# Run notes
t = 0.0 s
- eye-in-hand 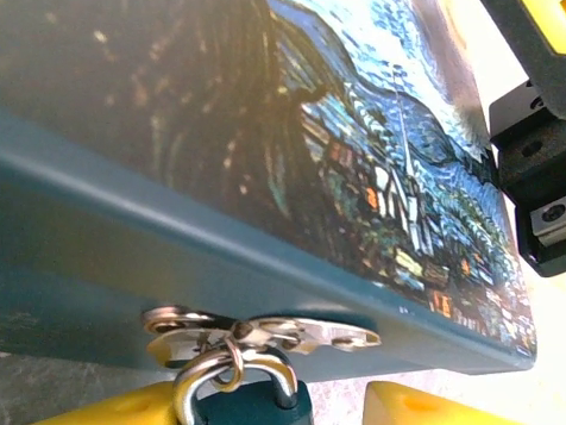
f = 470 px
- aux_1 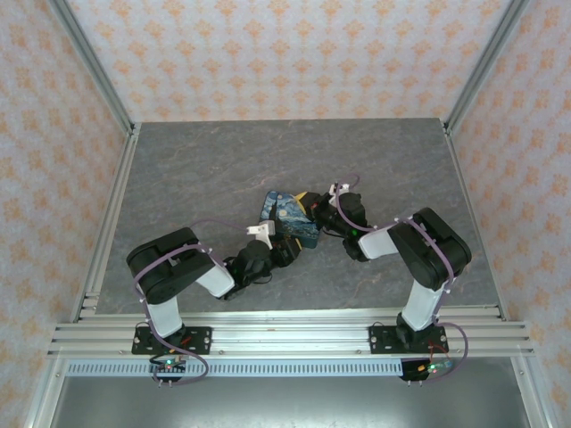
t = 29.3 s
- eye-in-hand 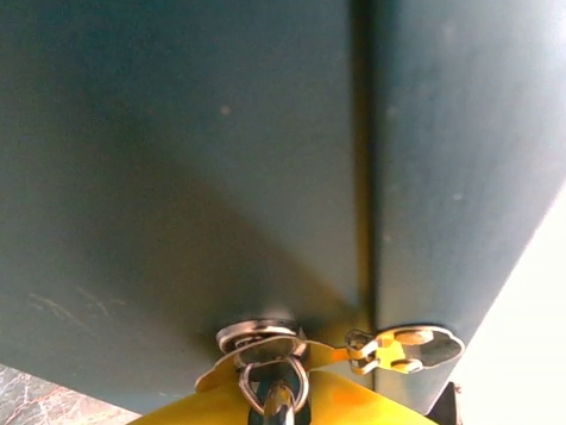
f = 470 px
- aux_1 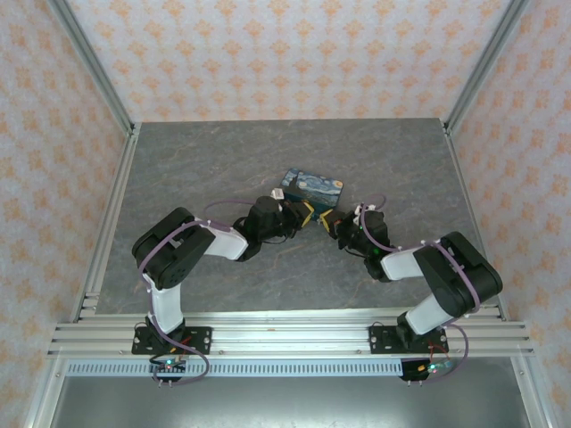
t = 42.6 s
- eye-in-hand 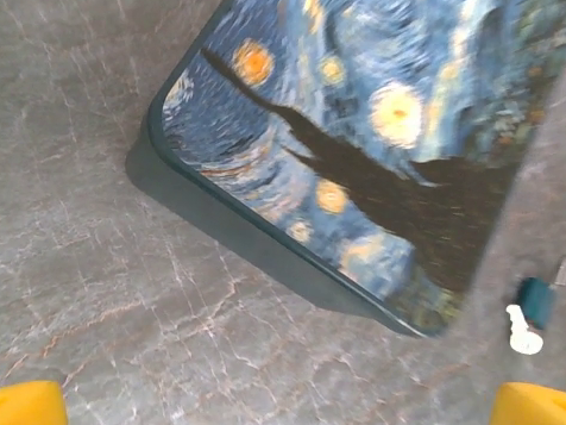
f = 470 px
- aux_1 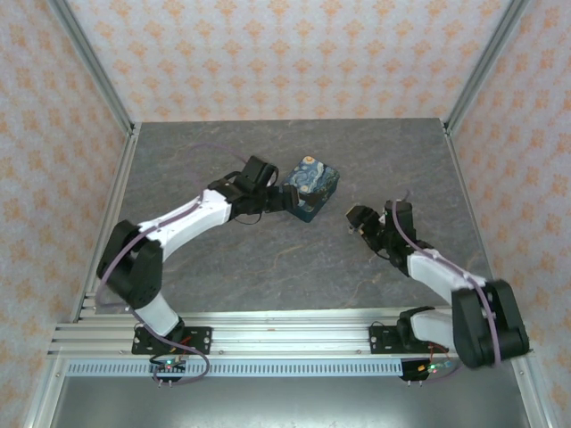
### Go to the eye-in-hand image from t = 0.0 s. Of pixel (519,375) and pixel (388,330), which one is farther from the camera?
Probably pixel (519,375).

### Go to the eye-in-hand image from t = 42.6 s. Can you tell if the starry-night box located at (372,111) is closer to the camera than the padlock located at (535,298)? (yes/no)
yes

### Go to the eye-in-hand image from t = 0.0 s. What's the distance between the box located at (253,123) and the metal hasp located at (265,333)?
About 3.2 cm.

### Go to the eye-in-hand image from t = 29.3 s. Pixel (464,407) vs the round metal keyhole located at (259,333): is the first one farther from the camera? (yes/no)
yes

